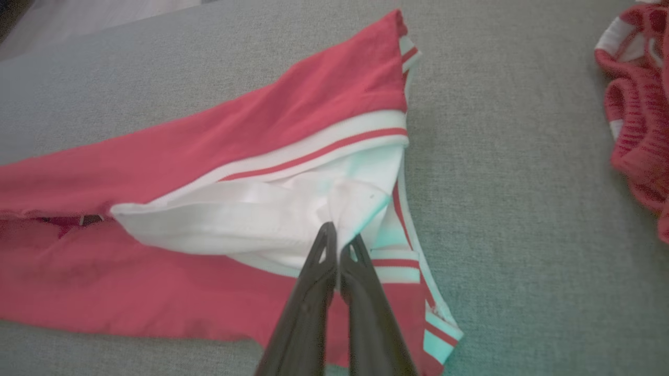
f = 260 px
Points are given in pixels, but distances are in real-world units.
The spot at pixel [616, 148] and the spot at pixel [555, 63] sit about 7.2 centimeters from each other.
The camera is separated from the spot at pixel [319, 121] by 13.2 centimeters.
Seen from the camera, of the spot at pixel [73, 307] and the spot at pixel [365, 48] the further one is the spot at pixel [73, 307].
